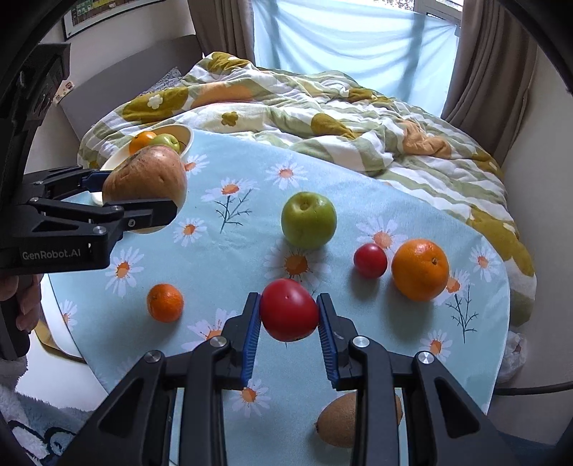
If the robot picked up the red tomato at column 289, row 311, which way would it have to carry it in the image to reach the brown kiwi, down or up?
Down
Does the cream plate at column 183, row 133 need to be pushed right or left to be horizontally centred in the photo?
Right
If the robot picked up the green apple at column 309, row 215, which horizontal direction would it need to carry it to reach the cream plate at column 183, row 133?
Left
